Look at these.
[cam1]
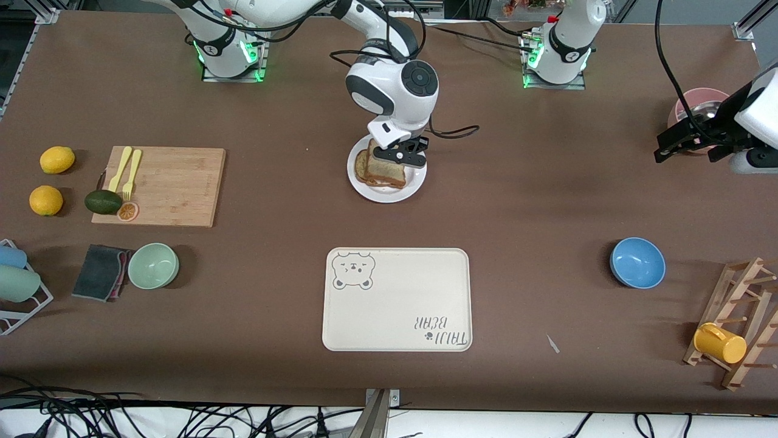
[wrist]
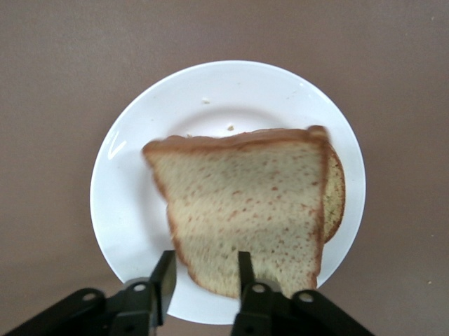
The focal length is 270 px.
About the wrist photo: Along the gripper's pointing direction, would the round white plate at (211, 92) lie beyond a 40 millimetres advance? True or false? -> true
